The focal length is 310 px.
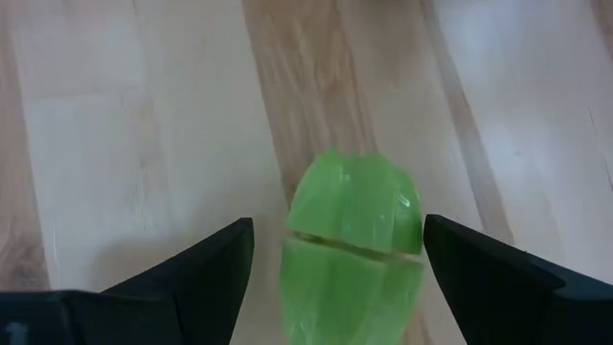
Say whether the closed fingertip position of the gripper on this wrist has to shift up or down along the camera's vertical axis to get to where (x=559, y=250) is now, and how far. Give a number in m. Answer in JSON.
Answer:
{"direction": "down", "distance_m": 0.020}

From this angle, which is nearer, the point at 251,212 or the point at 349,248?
the point at 349,248

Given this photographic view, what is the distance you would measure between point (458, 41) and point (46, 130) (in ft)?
0.630

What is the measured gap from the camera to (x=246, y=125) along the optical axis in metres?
0.132

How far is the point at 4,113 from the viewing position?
0.370ft

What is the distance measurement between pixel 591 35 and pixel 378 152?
163mm

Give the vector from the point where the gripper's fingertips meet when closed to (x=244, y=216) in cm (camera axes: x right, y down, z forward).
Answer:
(-3.6, -0.3, 1.7)

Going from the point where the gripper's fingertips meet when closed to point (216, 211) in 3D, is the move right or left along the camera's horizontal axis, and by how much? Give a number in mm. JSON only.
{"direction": "left", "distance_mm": 47}

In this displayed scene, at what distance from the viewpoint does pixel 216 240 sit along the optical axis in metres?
0.085

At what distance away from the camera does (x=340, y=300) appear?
0.317 ft

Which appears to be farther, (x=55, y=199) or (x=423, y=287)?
(x=423, y=287)

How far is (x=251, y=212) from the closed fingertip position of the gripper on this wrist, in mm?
39

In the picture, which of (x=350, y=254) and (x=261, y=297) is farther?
(x=261, y=297)

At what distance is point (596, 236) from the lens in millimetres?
166

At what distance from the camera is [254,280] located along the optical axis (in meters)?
0.124

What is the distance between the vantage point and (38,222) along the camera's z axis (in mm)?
110

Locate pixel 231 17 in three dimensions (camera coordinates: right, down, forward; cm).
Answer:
(-3.5, -7.0, 13.7)

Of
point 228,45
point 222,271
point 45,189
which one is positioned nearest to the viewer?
point 222,271

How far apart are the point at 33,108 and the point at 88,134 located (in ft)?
0.069

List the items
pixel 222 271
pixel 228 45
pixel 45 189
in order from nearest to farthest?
1. pixel 222 271
2. pixel 45 189
3. pixel 228 45

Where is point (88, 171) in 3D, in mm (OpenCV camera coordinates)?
(-83, -2, 116)

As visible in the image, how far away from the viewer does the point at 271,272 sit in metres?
0.126

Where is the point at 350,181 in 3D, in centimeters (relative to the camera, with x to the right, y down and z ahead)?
(1.3, 0.2, 10.2)

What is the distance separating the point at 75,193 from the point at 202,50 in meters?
0.075

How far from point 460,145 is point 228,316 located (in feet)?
0.434

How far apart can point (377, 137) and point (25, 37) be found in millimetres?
147

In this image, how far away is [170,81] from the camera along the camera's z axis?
12.8 centimetres
